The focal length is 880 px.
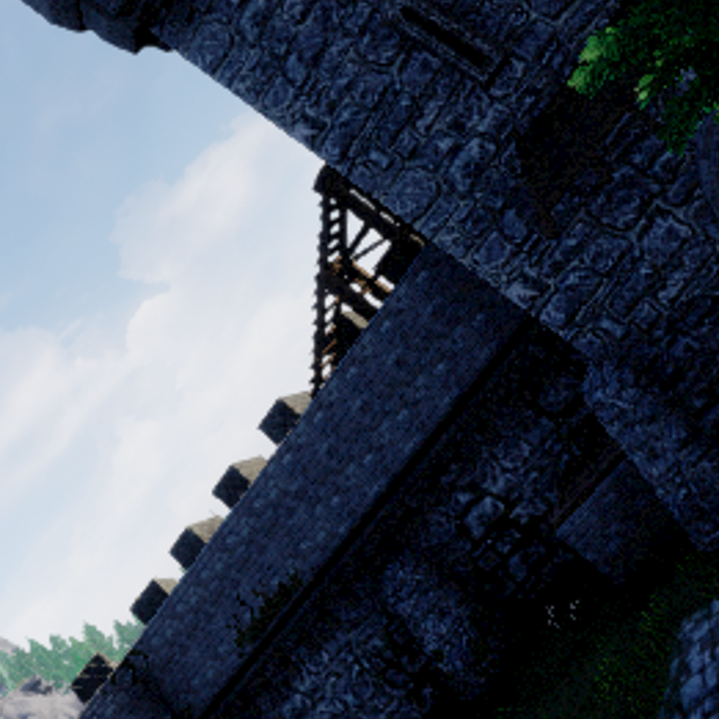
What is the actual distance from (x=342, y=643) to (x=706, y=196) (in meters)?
15.2

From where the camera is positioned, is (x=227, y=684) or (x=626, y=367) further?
(x=227, y=684)

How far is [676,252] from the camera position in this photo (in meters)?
15.4

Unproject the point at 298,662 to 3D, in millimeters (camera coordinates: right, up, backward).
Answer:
(-1776, -7602, -25597)

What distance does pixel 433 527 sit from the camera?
75.2 feet

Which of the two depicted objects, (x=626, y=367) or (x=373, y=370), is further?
(x=373, y=370)

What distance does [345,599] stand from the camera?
79.7ft

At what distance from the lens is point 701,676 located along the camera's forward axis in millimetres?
13784

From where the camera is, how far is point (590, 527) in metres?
19.0

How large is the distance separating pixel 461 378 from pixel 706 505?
6.09 m

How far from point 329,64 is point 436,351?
7.40 metres

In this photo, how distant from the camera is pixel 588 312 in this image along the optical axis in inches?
638

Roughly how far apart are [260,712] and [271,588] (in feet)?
13.5

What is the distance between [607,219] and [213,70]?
25.8 ft

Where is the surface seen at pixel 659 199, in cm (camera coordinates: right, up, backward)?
(491, 275, -1516)

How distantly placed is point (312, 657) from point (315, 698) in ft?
4.40

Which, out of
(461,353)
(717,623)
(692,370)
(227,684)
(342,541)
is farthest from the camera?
(227,684)

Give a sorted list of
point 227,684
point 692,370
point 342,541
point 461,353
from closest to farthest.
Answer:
point 692,370 < point 461,353 < point 342,541 < point 227,684

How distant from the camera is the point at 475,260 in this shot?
16.5 metres

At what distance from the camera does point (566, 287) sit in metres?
16.2

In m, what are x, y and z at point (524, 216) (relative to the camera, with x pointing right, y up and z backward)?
(2.88, 2.61, -15.91)

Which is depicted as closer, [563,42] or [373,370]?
[563,42]

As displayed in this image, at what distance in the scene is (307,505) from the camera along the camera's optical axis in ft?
76.2
